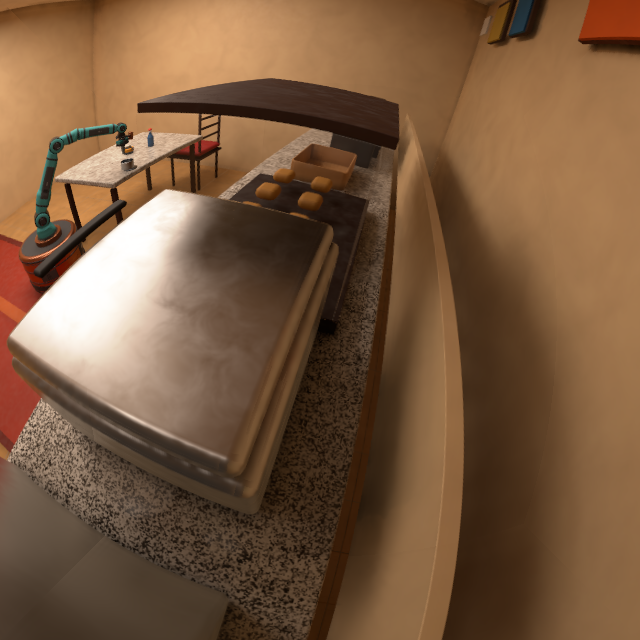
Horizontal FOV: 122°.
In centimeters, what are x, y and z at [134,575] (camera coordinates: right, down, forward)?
(-28.1, 38.7, 27.6)

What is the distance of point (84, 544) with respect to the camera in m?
0.278

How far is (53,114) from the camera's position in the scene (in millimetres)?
2470

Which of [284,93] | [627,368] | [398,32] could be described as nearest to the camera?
[627,368]

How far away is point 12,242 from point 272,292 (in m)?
4.044

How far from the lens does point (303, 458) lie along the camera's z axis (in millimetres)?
623

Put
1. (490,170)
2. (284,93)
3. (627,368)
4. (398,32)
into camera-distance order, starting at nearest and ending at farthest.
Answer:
(627,368) → (284,93) → (490,170) → (398,32)

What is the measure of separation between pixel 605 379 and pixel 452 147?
2.833 meters

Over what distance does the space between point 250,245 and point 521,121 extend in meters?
1.692

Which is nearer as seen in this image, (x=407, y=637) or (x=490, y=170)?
(x=407, y=637)

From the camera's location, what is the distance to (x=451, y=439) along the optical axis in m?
0.337

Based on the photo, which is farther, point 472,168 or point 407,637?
point 472,168

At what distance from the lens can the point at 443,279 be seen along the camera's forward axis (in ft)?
1.831

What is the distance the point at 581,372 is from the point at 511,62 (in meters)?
2.111

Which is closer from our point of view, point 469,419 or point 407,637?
point 407,637

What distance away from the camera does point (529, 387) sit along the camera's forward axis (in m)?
0.827

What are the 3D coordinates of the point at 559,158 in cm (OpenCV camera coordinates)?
(97.3, -65.6, 82.5)

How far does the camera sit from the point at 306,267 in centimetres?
50.1

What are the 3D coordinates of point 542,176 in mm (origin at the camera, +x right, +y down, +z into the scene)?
(966, -623, 954)

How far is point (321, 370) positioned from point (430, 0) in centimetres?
381.9

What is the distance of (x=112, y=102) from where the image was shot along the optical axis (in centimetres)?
313.6

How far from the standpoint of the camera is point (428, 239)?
27.84 inches

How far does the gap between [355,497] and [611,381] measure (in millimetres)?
1370
